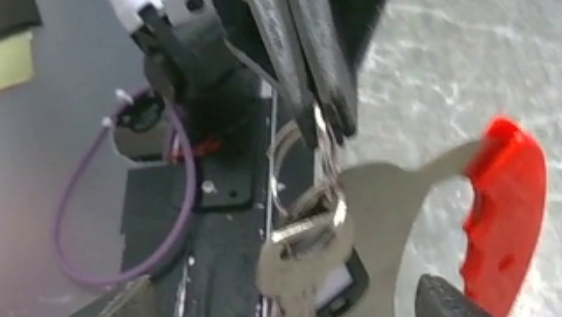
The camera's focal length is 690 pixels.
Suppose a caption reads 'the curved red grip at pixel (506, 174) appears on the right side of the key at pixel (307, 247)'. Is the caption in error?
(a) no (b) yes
a
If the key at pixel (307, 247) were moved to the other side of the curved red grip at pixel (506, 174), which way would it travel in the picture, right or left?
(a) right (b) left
a
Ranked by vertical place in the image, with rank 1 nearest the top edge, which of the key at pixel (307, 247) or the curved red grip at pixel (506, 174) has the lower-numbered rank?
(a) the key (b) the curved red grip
b
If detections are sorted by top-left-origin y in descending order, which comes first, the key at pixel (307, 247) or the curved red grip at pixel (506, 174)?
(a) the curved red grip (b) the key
b
